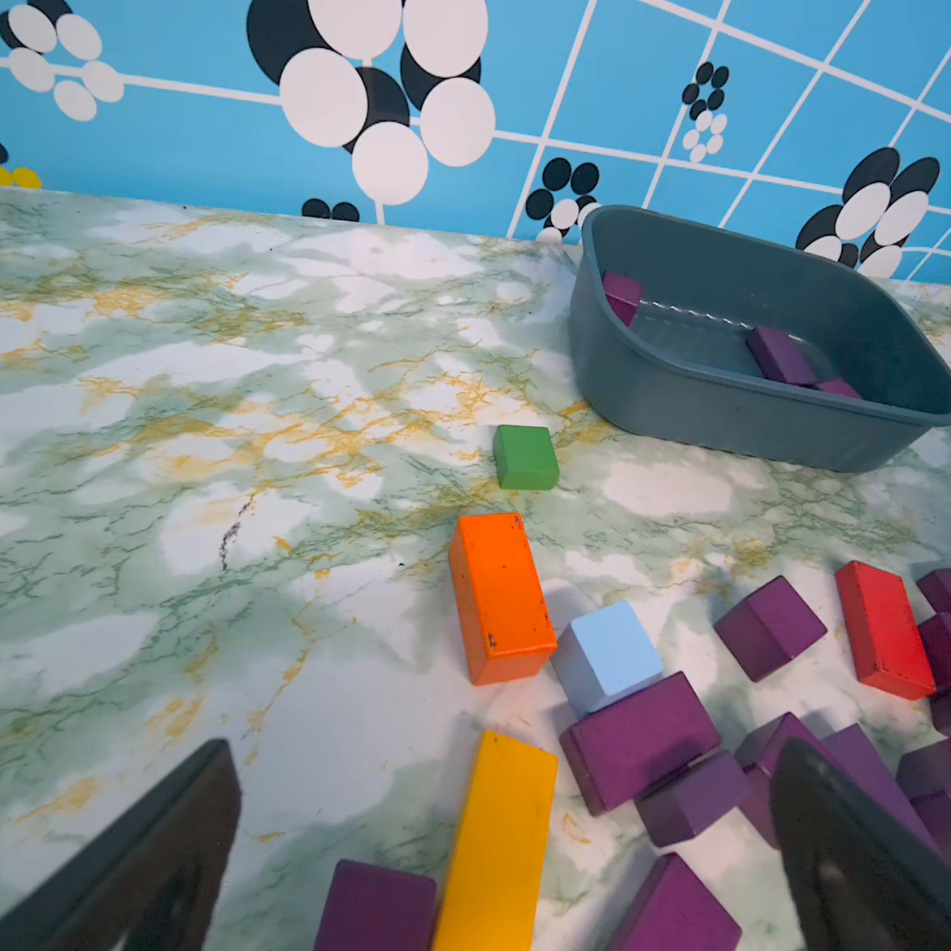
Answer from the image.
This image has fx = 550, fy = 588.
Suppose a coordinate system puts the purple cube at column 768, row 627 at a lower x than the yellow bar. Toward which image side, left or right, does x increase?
left
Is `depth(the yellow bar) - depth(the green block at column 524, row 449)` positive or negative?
negative
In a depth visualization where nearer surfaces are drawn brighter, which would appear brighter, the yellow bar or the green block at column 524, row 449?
the yellow bar
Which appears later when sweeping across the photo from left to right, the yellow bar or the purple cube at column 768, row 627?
the purple cube
